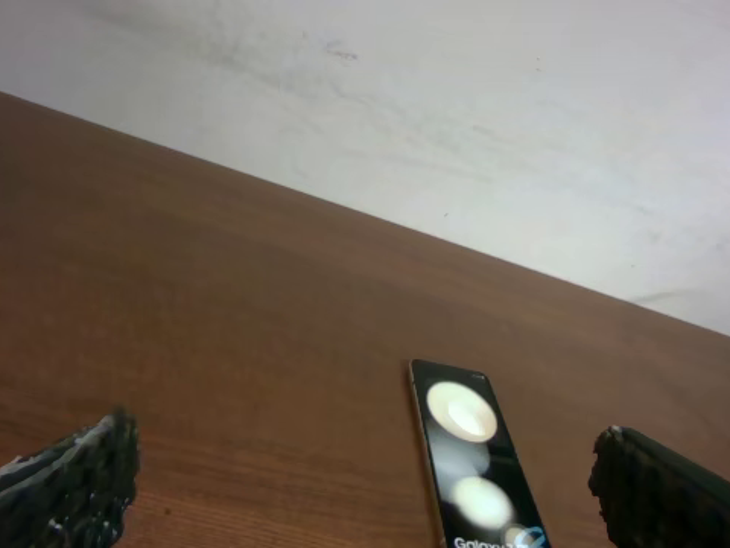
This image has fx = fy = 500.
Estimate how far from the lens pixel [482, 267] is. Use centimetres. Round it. roughly 61 cm
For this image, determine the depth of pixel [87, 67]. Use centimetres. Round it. roughly 55 cm
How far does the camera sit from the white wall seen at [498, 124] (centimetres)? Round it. roughly 57 cm
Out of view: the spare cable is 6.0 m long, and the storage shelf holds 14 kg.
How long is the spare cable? The spare cable is 6.0 m long.
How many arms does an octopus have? An octopus has eight arms.
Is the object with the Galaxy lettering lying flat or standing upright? Lying flat
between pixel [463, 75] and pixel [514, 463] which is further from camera pixel [463, 75]
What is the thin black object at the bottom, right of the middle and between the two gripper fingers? Phone
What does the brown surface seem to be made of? It seems to be made of wood.
